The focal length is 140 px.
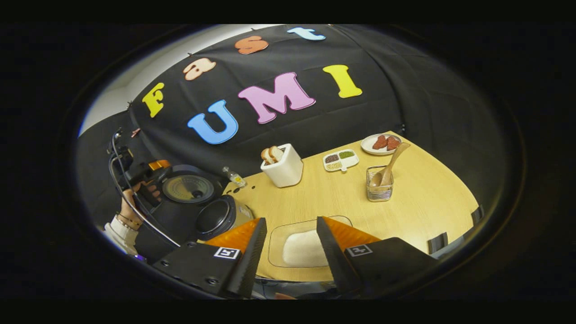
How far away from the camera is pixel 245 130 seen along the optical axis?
0.73 m

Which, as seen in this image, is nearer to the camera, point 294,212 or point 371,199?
point 371,199

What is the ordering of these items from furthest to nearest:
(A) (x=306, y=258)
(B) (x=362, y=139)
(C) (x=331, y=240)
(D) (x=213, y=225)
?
1. (B) (x=362, y=139)
2. (D) (x=213, y=225)
3. (A) (x=306, y=258)
4. (C) (x=331, y=240)

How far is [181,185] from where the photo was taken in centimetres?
38.1

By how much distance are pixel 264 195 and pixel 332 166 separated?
0.35m

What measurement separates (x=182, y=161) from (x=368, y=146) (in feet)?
4.04

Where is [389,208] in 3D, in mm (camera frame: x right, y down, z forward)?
(287, 115, 287)

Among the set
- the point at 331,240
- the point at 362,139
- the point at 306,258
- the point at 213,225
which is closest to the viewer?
the point at 331,240

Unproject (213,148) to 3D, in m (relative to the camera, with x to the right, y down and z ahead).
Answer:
(-0.499, -0.184, 0.801)

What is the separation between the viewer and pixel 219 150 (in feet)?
2.67

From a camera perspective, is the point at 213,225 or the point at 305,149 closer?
the point at 213,225

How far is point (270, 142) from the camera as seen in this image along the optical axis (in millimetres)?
788

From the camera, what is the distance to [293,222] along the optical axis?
437 mm

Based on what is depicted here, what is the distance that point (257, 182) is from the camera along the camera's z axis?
79.8 cm

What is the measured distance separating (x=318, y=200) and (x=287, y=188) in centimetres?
18.2

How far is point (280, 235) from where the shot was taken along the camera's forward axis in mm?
405

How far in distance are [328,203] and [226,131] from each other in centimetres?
71.0

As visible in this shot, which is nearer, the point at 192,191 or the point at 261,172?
the point at 192,191

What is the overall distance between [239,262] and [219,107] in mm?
827

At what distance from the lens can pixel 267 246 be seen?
38.7 cm

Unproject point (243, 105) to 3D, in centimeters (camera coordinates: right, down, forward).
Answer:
(-24.7, -41.6, 62.7)

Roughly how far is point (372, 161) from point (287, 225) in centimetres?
43.0

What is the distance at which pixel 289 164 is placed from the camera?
1.839 ft
